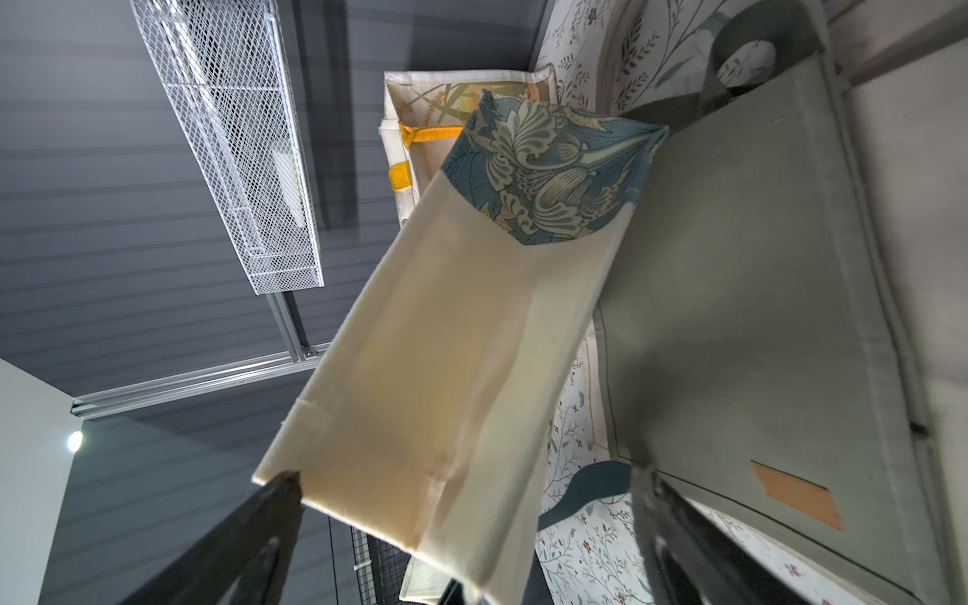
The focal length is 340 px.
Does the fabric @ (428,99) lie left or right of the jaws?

Left

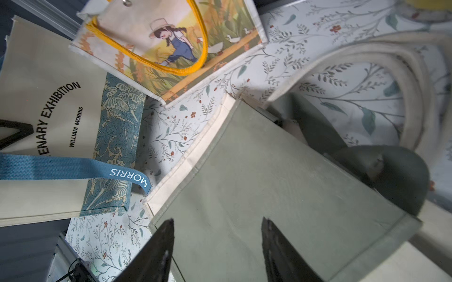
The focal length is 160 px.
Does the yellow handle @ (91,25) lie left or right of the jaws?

Left

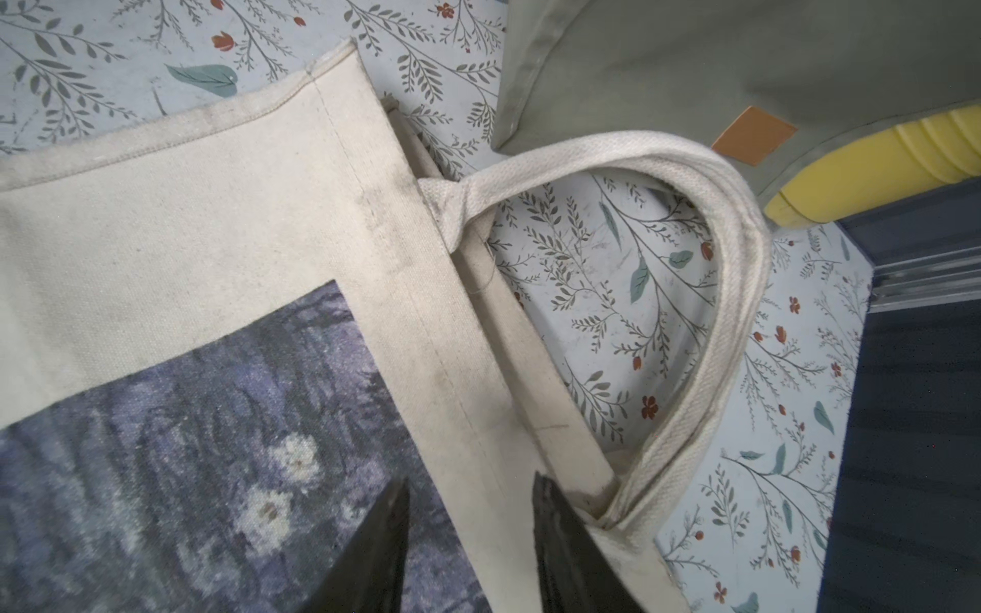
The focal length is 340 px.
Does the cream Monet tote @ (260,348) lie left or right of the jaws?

Left

